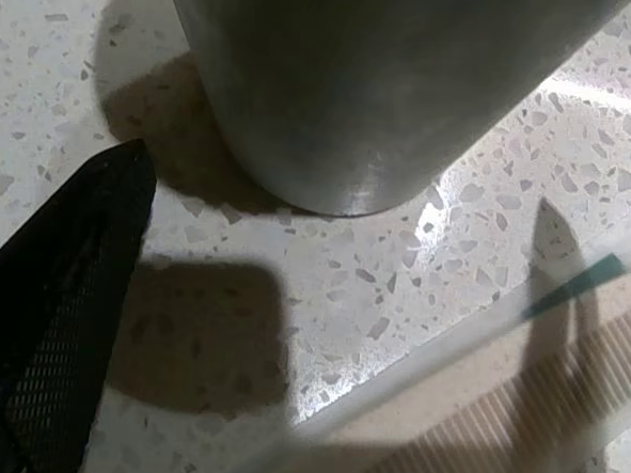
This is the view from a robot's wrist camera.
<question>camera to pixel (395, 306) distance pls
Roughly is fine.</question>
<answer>~16 cm</answer>
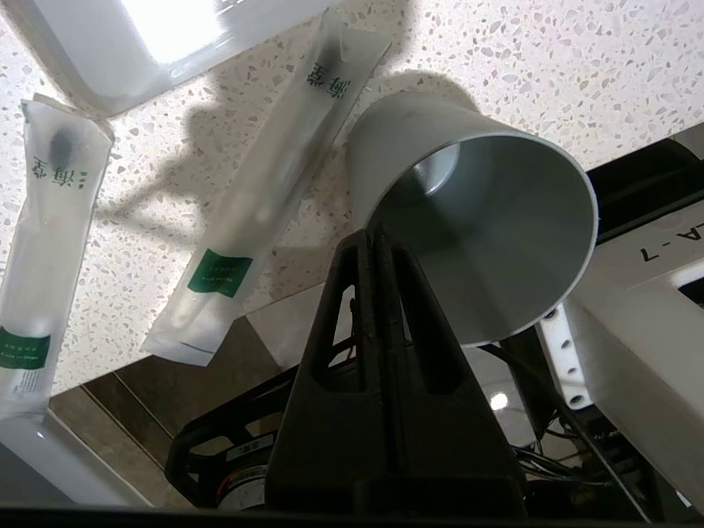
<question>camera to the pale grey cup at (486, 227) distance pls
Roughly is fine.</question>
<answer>~20 cm</answer>
